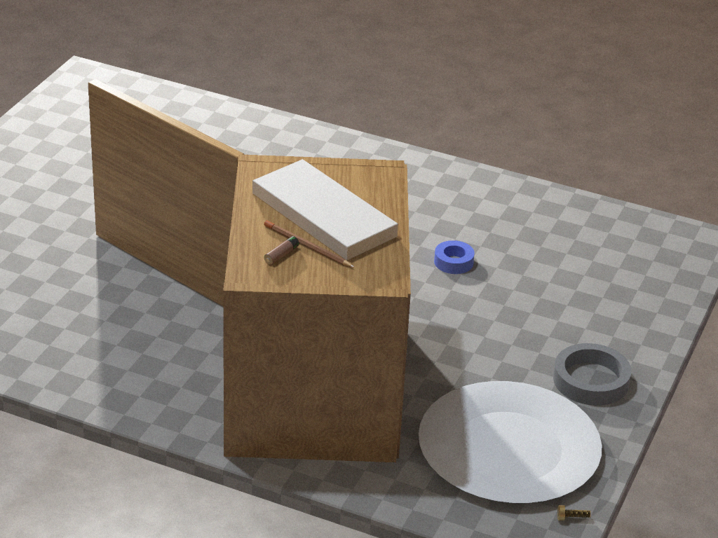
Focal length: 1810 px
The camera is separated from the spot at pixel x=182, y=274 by 2.54 metres.
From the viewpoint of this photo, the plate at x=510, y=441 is 2.30 metres away.
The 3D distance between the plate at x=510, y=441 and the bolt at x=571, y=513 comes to 0.15 metres.
